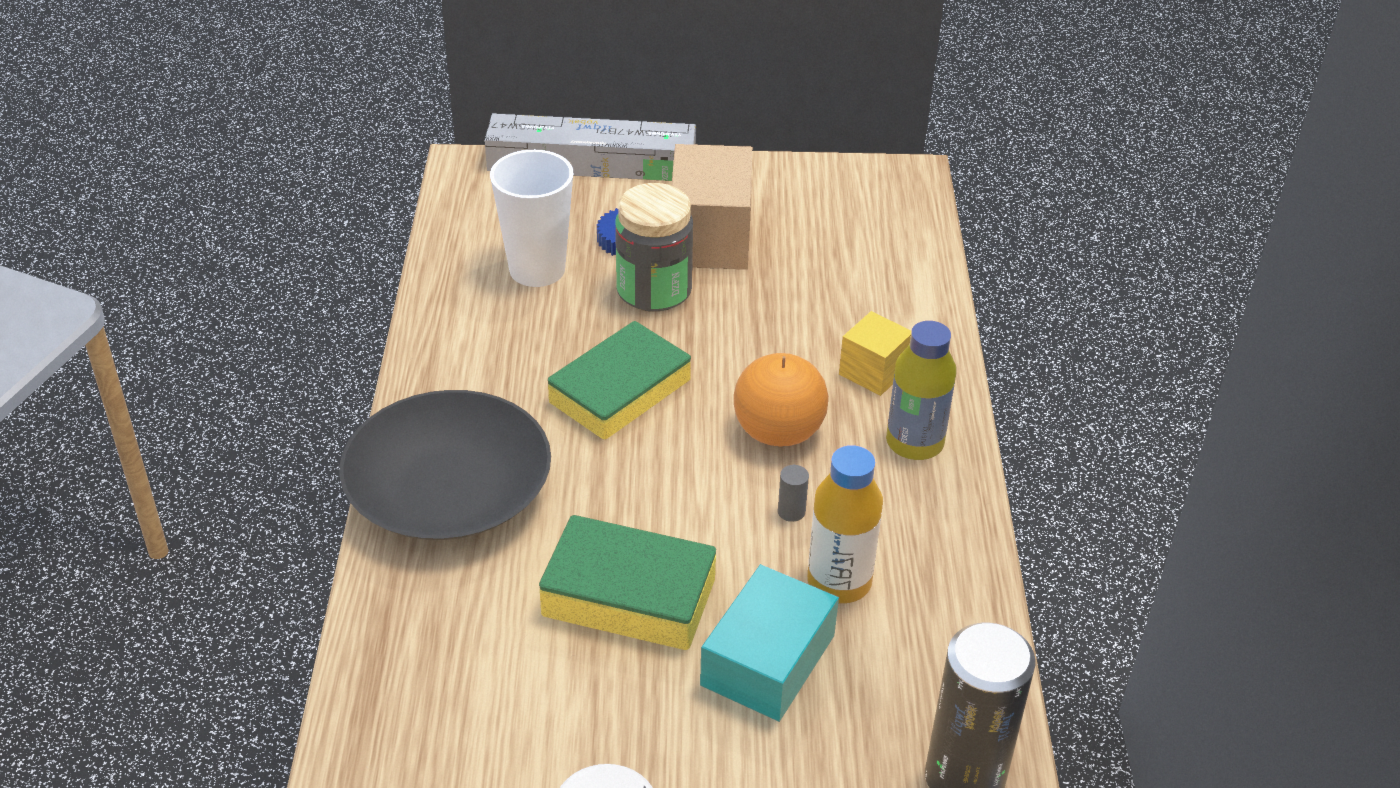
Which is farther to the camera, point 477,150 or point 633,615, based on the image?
point 477,150

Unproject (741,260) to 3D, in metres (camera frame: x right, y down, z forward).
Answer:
(0.037, -0.119, 1.489)

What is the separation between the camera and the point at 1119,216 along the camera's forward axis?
10.148 ft

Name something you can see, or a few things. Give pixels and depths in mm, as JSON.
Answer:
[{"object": "box", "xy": [592, 144], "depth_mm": 1573}, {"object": "jar", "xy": [654, 247], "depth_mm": 1396}]

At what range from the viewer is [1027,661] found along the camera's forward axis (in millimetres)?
1008

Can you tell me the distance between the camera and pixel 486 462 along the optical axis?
51.42 inches

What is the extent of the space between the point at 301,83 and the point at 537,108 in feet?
5.504

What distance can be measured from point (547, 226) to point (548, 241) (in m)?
0.018

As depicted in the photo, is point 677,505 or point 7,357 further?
point 7,357

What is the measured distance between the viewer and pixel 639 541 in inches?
47.48

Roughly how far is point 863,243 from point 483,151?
0.385m

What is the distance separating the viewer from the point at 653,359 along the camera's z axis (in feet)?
4.474

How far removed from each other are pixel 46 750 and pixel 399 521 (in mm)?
1182

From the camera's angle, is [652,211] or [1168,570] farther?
[1168,570]

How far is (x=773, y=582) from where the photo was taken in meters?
1.169

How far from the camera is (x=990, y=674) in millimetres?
1000

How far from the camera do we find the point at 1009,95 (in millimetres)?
3389

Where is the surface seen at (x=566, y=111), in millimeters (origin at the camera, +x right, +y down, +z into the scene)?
(-147, -312, 1846)
